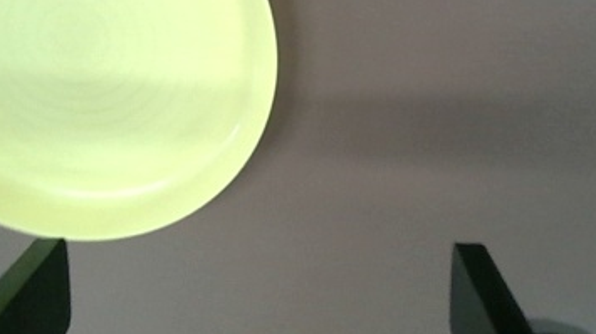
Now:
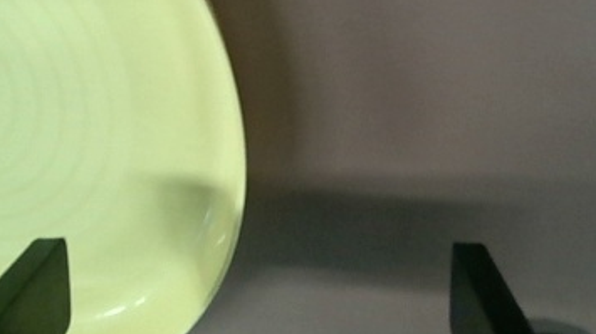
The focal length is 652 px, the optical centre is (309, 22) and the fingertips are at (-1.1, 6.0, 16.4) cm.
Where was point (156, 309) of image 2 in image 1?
[203, 176]
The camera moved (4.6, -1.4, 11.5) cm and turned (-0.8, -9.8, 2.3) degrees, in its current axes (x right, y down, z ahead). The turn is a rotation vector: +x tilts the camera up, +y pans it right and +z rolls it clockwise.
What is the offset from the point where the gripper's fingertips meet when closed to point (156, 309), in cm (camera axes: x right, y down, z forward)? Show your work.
Same point in image 1: (203, 176)
Lens distortion: small
With the camera's turn undone = (203, 176) rotated by (0.8, 9.8, -2.3) degrees = (322, 166)
Shift in x = 322 - 156 = 166 px
Pixels from centre = 322 - 309 = 13 px
Depth = (focal length * move right - pixels from centre * move ahead) / shift = (652 * 4.6 - 13 * 11.5) / 166 = (2999.2 - 149.5) / 166 = 2849.7 / 166 = 17.2 cm
Right of the camera = (x - centre x) * depth / focal length = (156 - 309) * 17.2 / 652 = -4.0 cm
Down from the camera = (y - centre y) * depth / focal length = (309 - 22) * 17.2 / 652 = 7.6 cm
Offset = (right, down, depth) - fingertips = (-4.0, 7.6, 17.2) - (-1.1, 6.0, 16.4) = (-2.9, 1.6, 0.8) cm
If I closed now, would that point be between the fingertips? maybe
